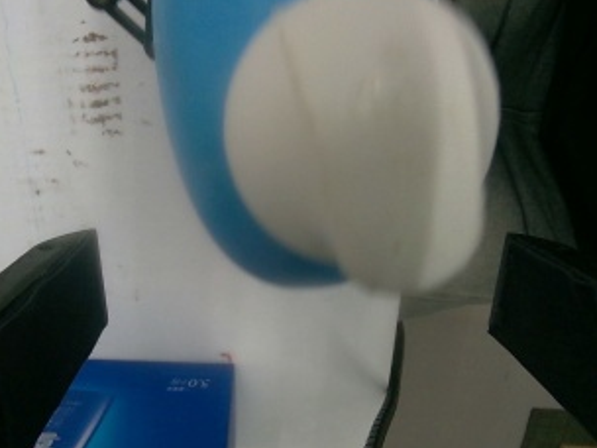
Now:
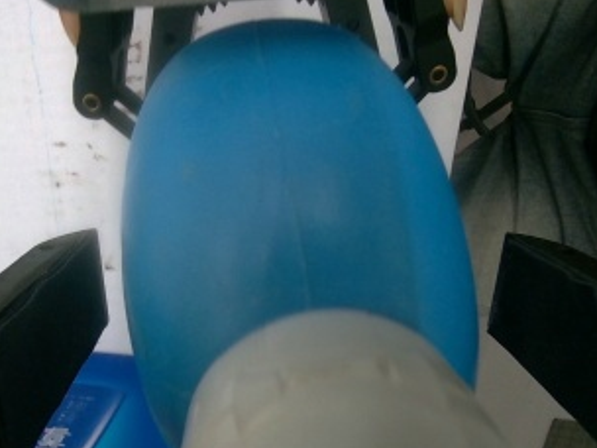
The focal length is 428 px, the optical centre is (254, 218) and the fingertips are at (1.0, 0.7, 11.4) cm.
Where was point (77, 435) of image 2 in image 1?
[66, 438]
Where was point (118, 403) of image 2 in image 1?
[107, 406]
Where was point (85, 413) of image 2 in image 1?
[73, 417]
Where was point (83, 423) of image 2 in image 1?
[72, 426]
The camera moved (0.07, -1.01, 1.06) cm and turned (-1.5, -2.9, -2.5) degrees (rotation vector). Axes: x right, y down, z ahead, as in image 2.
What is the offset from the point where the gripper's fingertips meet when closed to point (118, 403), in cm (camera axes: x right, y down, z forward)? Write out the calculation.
Same point in image 1: (107, 406)
Lens distortion: small
Corrected for the turn = (107, 406) rotated by (1.5, 2.9, 2.5) degrees = (125, 384)
Parallax in y = 384 − 403 = -19 px
Pixels from centre = 384 − 218 = 166 px
Depth = (focal length × move down − pixels from centre × move ahead) ÷ parallax = (428 × (-1.01) − 166 × 1.06) ÷ (-19) = (-432.28 − 175.96) ÷ (-19) = -608.24 ÷ (-19) = 32.0 cm
Right of the camera = (x − centre x) × depth ÷ focal length = (118 − 254) × 32.0 ÷ 428 = -10.2 cm
Down from the camera = (y − centre y) × depth ÷ focal length = (403 − 218) × 32.0 ÷ 428 = 13.8 cm
From the fingertips = (right, down, depth) − fingertips = (-10.2, 13.8, 32.0) − (1.0, 0.7, 11.4) = (-11.2, 13.1, 20.6) cm
Between the fingers? no
